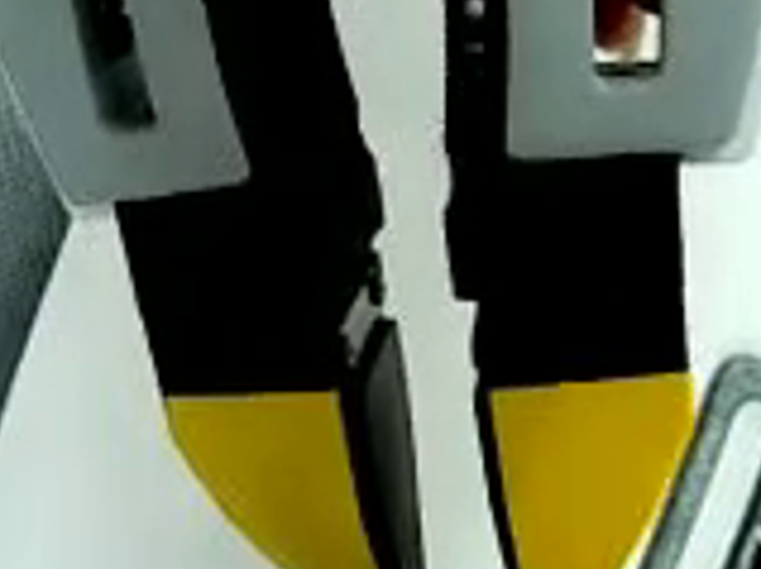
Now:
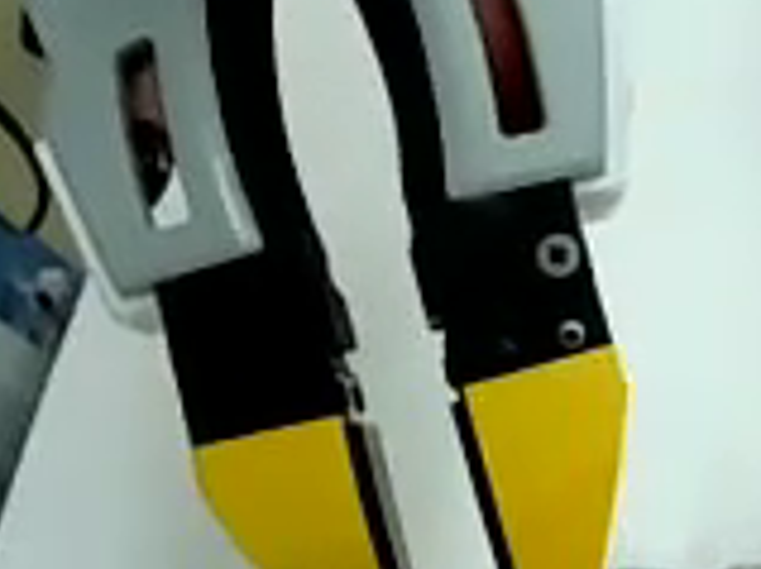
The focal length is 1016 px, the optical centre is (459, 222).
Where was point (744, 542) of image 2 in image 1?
out of view
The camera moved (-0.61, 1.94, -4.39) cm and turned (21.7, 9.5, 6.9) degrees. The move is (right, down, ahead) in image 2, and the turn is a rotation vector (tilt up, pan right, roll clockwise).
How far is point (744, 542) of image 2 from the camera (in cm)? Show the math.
Same point in image 1: out of view, so can't triangulate
Depth by eye ≈ 28.1 cm
